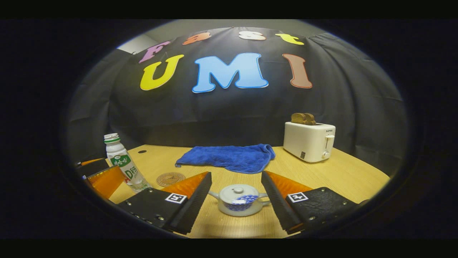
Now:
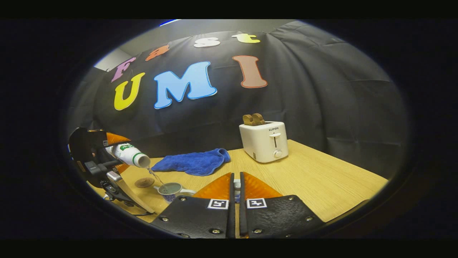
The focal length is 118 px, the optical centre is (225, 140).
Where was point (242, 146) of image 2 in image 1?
[281, 144]
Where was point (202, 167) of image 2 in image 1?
[247, 163]
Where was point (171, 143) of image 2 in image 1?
[205, 132]
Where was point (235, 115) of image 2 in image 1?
[280, 112]
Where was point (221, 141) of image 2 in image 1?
[261, 136]
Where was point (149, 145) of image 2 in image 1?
[176, 132]
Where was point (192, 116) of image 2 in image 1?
[236, 105]
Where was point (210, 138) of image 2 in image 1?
[251, 132]
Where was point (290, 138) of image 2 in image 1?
hidden
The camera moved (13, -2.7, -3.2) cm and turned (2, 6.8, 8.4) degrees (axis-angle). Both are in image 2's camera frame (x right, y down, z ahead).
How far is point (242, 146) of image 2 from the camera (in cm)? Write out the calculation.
In image 1: (281, 144)
Lens distortion: too large to triangulate
Estimated depth ≈ 62.4 cm
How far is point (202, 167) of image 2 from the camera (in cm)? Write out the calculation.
In image 1: (247, 163)
Lens distortion: too large to triangulate
Estimated depth ≈ 44.5 cm
